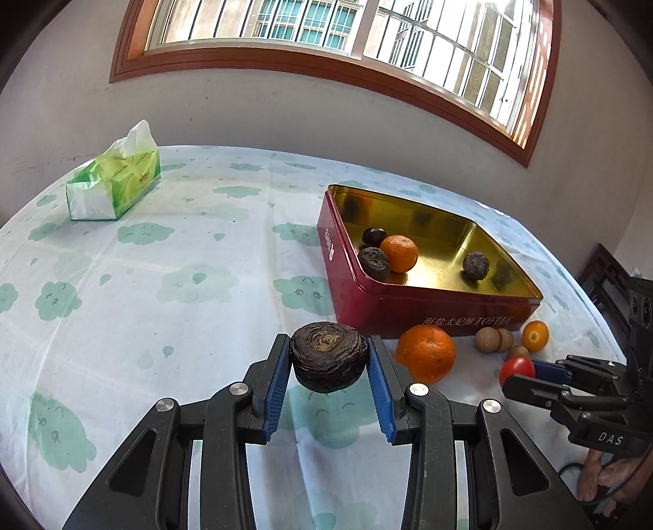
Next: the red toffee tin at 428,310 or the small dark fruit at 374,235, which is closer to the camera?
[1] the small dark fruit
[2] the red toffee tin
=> [2] the red toffee tin
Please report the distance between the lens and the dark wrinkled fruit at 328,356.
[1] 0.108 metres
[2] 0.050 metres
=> [1] 0.108 metres
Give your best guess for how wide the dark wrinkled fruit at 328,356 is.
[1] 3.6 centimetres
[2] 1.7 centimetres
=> [1] 3.6 centimetres
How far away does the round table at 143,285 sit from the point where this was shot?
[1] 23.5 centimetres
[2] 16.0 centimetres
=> [2] 16.0 centimetres
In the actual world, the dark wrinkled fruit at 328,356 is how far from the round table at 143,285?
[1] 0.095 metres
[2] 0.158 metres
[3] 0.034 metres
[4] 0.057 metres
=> [2] 0.158 metres
